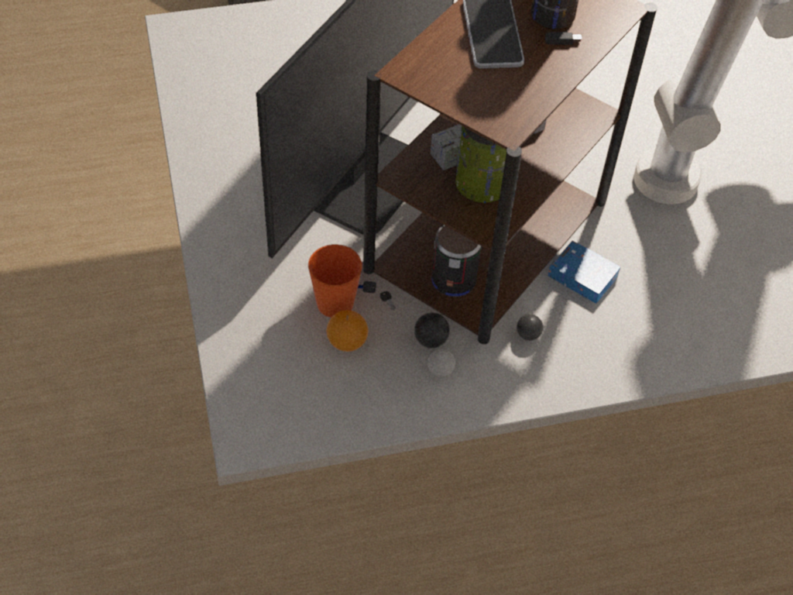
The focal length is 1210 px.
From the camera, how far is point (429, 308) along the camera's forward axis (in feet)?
6.492

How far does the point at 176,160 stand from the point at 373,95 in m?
0.587

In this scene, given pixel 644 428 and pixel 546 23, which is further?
pixel 644 428

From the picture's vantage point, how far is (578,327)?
77.44 inches

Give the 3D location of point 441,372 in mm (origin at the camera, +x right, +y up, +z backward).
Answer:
(69, -115, -1874)

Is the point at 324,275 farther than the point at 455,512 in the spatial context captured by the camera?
No

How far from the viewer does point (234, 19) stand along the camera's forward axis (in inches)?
93.85

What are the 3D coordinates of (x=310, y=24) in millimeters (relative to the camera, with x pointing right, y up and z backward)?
(-170, 536, -2384)

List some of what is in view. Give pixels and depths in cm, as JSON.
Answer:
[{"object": "can", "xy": [454, 263], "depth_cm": 191.2}]

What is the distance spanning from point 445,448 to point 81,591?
854 mm

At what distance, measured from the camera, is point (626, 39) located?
2391 mm

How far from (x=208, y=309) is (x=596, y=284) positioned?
63.3cm

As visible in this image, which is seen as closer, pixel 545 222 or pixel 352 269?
pixel 352 269

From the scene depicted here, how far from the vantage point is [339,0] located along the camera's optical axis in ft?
7.972

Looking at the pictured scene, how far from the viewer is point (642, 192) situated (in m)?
2.141

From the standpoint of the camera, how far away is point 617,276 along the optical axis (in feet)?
6.646

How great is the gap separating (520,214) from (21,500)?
1.441 m

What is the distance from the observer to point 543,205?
6.936 feet
